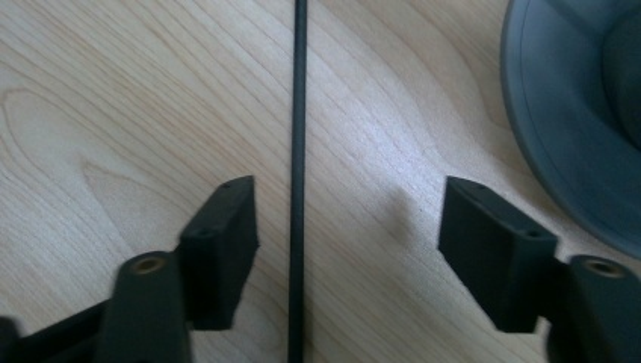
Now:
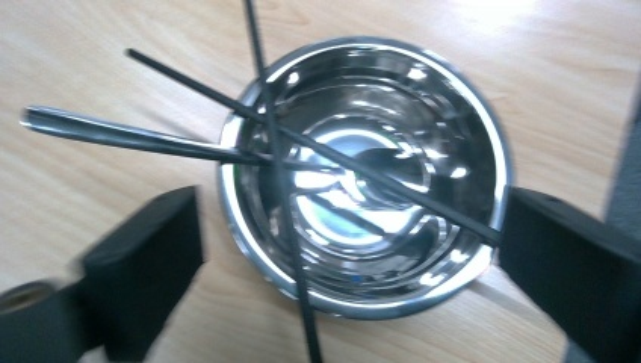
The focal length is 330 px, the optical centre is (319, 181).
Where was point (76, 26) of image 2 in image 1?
out of view
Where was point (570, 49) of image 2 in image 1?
out of view
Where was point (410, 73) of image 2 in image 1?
out of view
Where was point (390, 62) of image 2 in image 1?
out of view
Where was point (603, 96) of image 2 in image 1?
out of view
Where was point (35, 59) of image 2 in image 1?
out of view
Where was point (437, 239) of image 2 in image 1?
out of view
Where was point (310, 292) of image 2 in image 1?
out of view
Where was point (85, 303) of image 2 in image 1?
on the gripper
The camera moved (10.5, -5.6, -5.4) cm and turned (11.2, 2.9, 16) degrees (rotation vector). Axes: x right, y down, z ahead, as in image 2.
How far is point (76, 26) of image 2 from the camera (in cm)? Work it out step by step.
In image 1: out of view, so can't triangulate
Depth by eye ≈ 22.8 cm
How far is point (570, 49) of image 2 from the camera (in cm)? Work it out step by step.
In image 1: out of view, so can't triangulate
Depth by eye ≈ 23.2 cm
